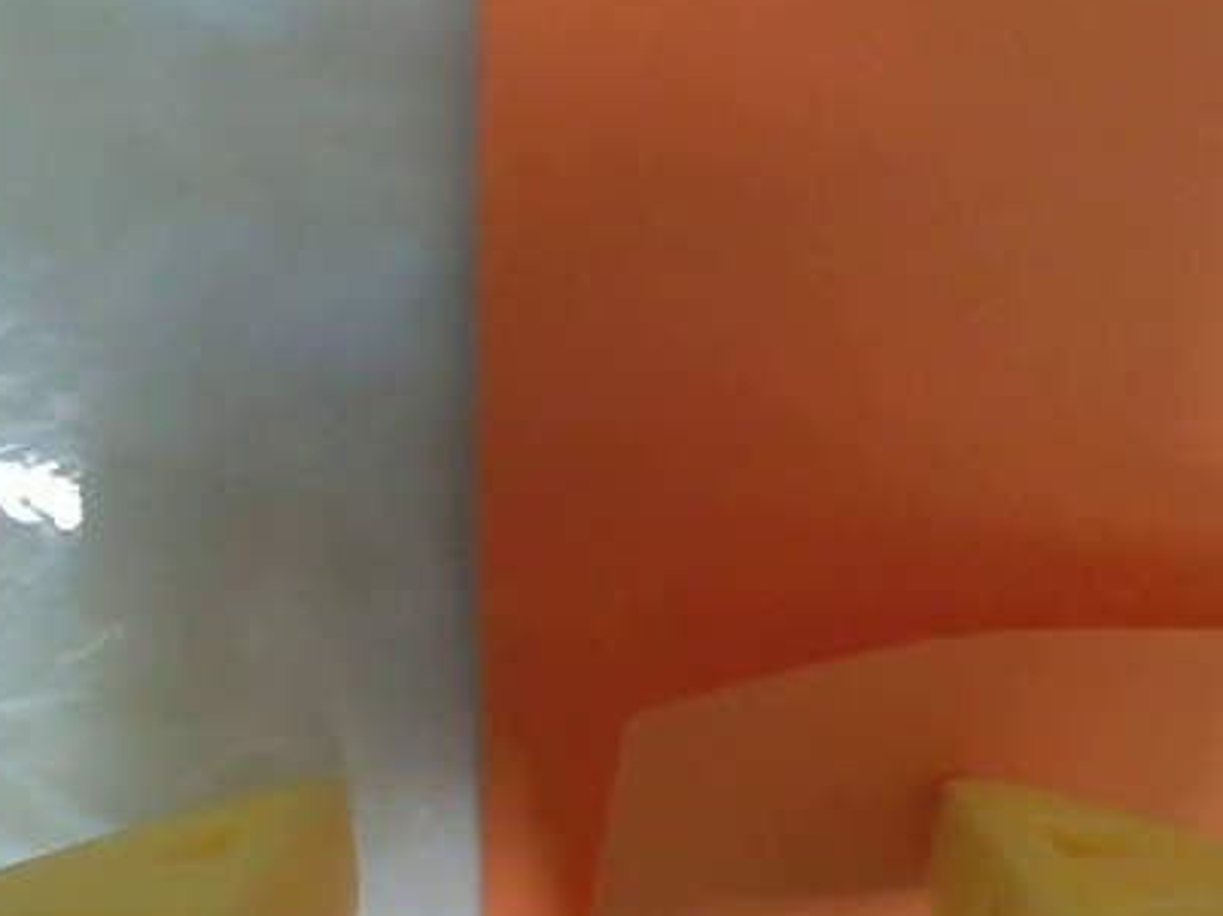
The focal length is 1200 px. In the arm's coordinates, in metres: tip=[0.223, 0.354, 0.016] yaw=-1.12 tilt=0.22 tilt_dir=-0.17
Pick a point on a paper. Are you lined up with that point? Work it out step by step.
Paper: at (1038, 187)
Going straight down, the gripper lands at: (636, 785)
Offset right in the picture ~ 0.032 m
Offset up in the picture ~ 0.049 m
Picture right, in the arm's axes = (cos(yaw), sin(yaw)) = (cos(-1.12), sin(-1.12)) = (0.436, -0.900)
Picture up, in the arm's axes = (-sin(yaw), cos(yaw)) = (0.900, 0.436)
Move = offset right * picture right + offset up * picture up = 0.032 * (0.436, -0.900) + 0.049 * (0.900, 0.436) = (0.058, -0.007) m
New position = tip + move = (0.223, 0.354) + (0.058, -0.007) = (0.281, 0.347) m
Length of the move = sqrt(0.058**2 + (-0.007)**2) = 0.058 m
Lined up (within 0.02 m)? 0.058 >= 0.02, so no
